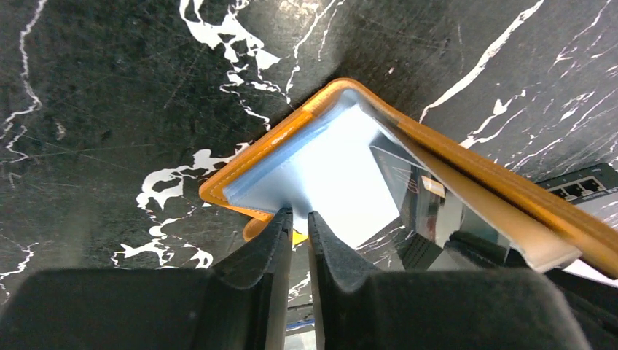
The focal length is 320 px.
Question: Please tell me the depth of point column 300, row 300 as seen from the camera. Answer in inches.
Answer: It's 12.7 in away.

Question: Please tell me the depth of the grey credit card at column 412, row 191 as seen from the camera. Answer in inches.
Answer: It's 5.6 in away.

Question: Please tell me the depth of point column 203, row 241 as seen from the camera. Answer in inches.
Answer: It's 6.5 in away.

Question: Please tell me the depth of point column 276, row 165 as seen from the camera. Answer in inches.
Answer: It's 4.7 in away.

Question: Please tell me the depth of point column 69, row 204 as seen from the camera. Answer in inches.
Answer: It's 4.5 in away.

